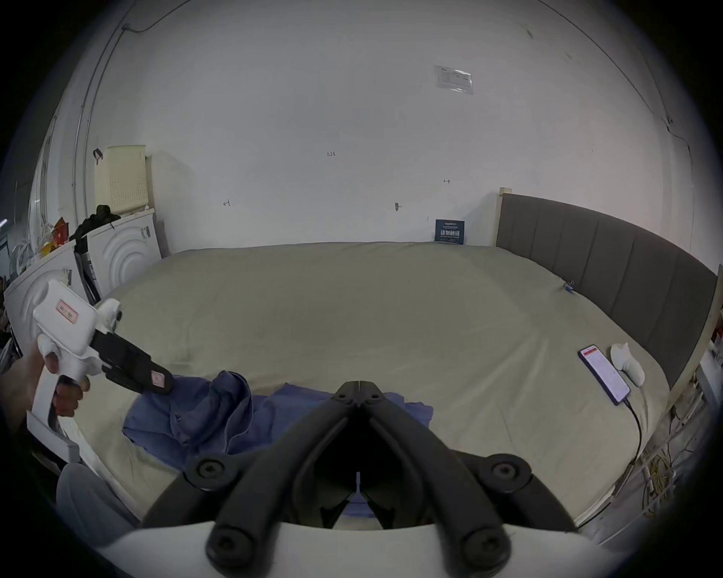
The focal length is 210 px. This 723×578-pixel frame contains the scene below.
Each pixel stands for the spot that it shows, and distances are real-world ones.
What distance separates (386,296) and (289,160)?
91.8 cm

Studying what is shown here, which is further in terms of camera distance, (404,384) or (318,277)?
(318,277)

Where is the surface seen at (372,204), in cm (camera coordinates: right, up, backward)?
(5.7, 44.7, -106.1)

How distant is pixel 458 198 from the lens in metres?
1.033

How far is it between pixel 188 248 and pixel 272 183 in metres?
0.790

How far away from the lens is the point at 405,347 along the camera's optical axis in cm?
36.8

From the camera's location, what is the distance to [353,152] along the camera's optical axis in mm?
941

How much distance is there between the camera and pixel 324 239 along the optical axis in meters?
1.142

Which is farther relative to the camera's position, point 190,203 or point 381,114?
point 190,203

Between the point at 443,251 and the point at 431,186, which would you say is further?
the point at 431,186

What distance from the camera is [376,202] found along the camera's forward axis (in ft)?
3.463

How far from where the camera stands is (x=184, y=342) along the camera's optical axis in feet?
1.143

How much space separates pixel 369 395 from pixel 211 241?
146.9cm

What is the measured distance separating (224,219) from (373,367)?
1.254m

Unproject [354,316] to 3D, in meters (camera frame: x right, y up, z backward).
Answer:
(-0.015, -0.058, -0.460)

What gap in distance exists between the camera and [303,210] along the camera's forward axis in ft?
3.511

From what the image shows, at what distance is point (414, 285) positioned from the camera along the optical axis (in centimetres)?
59.3

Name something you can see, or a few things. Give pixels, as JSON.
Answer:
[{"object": "grey headboard", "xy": [610, 266]}]
